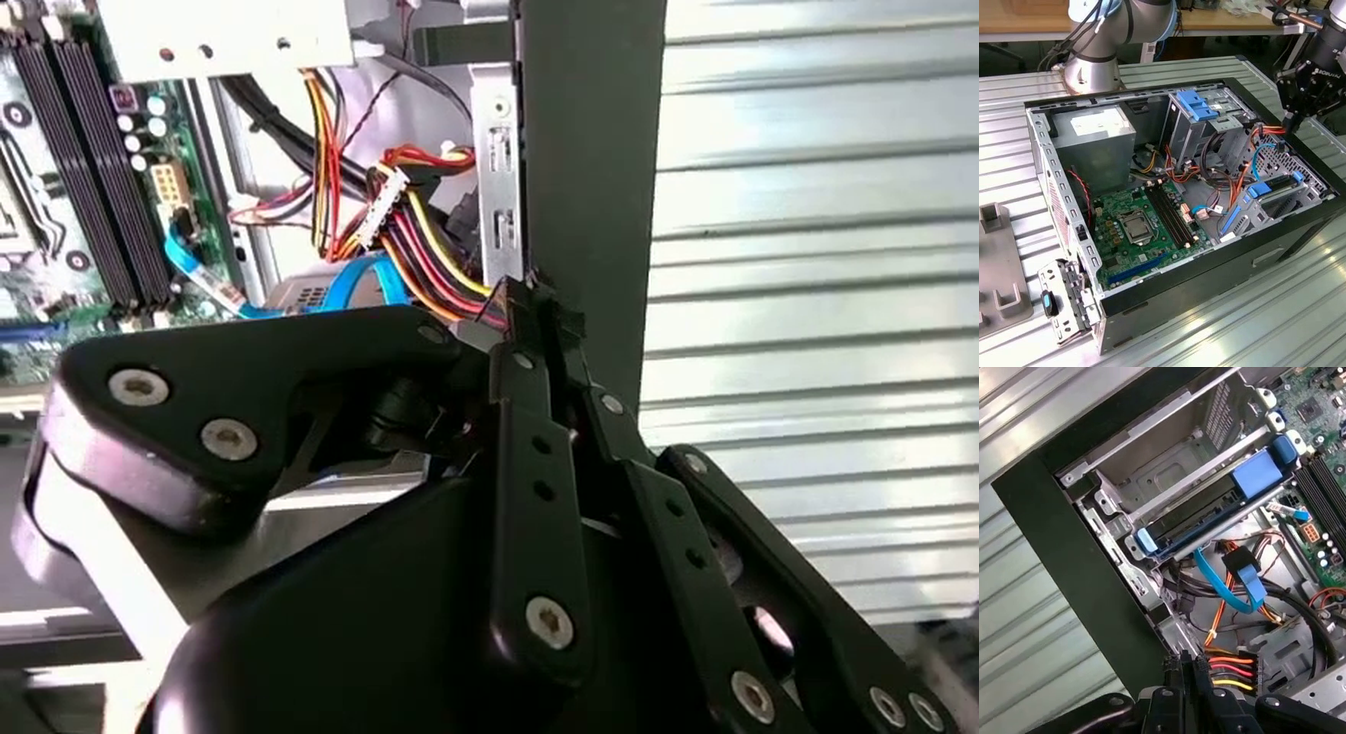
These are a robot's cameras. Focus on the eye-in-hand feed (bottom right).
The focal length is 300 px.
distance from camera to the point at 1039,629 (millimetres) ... 364
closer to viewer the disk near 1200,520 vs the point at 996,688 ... disk near 1200,520
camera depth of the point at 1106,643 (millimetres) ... 186
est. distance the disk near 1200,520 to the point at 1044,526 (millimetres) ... 98
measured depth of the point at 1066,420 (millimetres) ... 354
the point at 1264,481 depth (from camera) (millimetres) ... 193
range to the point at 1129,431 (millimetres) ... 186
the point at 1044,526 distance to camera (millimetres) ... 185
